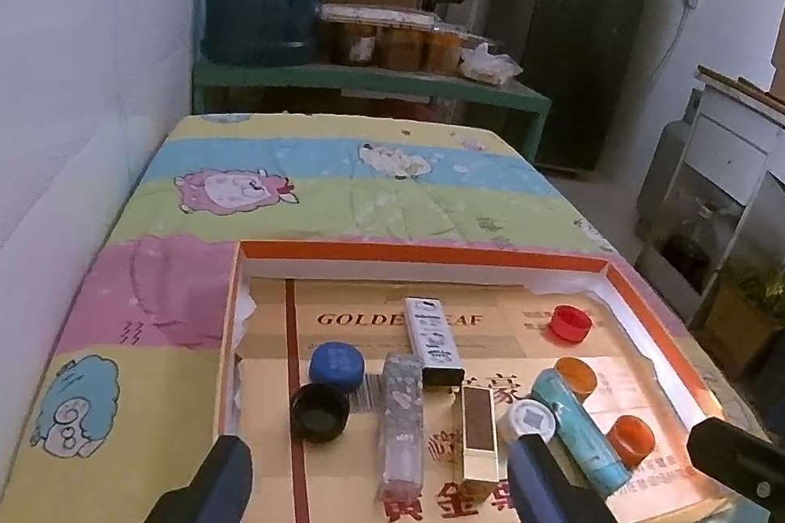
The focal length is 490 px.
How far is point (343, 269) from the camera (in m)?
0.34
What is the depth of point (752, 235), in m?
1.10
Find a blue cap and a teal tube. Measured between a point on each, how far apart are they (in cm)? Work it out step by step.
Blue cap: at (338, 364), depth ≈ 25.8 cm
Teal tube: at (584, 440), depth ≈ 24.1 cm
Offset in the image plane ≈ 13.9 cm
Depth offset = 25.8 - 24.1 = 1.7 cm
Straight-line distance = sqrt(offset in the image plane^2 + depth offset^2) = sqrt(13.9^2 + 1.7^2) = 14.0 cm
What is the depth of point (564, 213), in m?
0.53
